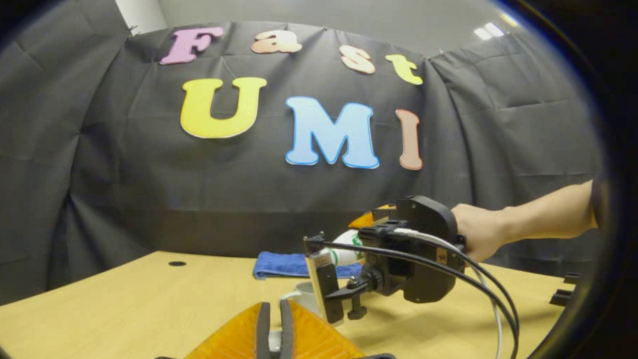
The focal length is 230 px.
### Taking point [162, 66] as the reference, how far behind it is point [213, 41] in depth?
11.7 cm.

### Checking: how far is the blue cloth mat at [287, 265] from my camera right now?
58.8 cm.

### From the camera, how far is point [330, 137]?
87.1 cm.

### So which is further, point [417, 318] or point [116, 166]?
Point [116, 166].

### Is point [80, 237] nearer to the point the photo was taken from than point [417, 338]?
No.

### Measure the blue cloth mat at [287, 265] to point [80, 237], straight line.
84.9 cm.

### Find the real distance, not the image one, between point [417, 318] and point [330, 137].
74.4 cm.

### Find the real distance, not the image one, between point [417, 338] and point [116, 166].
104.6 cm.

